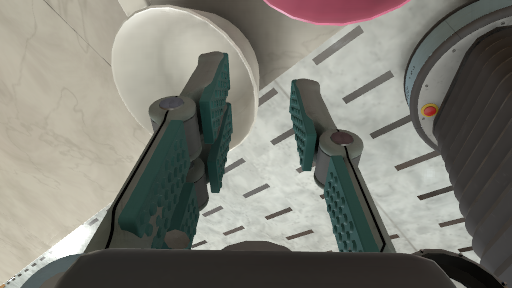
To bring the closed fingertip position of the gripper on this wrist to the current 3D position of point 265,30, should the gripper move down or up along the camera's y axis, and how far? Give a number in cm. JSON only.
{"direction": "up", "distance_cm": 8.5}

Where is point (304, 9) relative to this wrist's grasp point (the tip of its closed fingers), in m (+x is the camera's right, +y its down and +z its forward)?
(0.027, -0.066, 0.039)

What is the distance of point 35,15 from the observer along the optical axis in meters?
0.314

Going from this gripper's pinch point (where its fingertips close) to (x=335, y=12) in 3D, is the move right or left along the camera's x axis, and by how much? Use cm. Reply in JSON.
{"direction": "right", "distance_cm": 4.4}

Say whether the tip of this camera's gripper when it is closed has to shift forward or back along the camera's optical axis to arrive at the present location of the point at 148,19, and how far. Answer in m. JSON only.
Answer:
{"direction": "forward", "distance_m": 0.093}

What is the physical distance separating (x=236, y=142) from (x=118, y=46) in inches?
4.87

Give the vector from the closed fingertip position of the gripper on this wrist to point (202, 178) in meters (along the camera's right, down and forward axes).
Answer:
(-0.022, 0.027, -0.024)

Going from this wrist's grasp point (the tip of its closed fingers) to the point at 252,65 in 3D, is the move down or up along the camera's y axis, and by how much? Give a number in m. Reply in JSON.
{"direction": "up", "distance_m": 0.046}

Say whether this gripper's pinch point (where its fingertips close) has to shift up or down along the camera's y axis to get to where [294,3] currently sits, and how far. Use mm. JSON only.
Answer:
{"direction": "up", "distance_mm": 70}

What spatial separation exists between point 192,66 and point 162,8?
91 mm

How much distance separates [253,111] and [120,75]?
123mm

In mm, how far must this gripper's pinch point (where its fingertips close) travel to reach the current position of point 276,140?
1317

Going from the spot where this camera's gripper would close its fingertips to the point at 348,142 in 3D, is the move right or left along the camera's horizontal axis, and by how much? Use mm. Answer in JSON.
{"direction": "right", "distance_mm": 29}

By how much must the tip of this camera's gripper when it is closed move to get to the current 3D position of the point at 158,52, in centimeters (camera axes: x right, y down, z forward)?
(-9.6, -7.4, 14.5)

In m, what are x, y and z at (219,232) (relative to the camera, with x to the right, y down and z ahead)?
(-0.262, 0.635, 2.066)

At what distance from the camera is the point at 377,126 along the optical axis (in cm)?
124.2

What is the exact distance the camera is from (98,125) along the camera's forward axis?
389 mm

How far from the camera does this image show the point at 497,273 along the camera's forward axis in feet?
1.611

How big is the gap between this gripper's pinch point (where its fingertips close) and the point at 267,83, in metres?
0.154

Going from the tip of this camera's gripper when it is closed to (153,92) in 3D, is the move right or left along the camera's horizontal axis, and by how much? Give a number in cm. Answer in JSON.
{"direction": "left", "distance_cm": 10.3}
